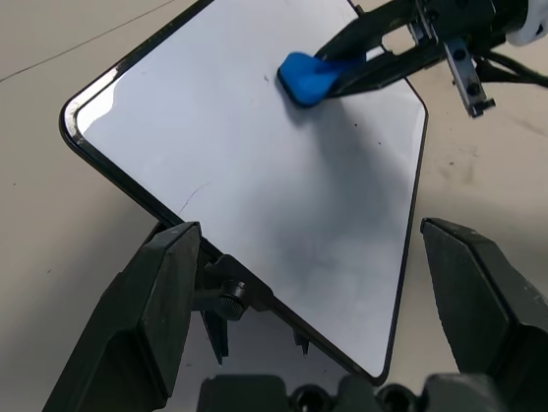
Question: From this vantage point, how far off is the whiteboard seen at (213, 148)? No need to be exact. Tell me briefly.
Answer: Approximately 18 cm.

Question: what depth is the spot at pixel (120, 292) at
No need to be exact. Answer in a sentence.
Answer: The depth is 8 cm.

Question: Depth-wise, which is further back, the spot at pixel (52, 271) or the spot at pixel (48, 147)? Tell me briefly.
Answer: Probably the spot at pixel (48, 147).

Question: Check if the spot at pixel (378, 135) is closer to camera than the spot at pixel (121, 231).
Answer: Nope

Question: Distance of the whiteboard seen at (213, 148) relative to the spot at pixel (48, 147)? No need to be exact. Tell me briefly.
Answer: About 19 cm.

